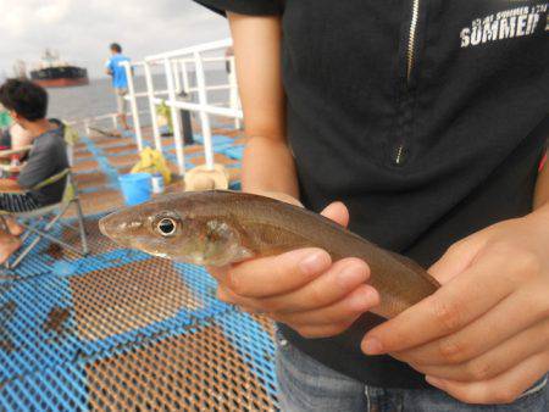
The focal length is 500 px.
[request] Estimate the blue bucket at x=136, y=188's real width, not how big it looks in the image.
[reply] approx. 0.25 metres
[request] How far does the camera sit from the blue bucket at x=136, y=188?
[reply] approx. 3.91 metres
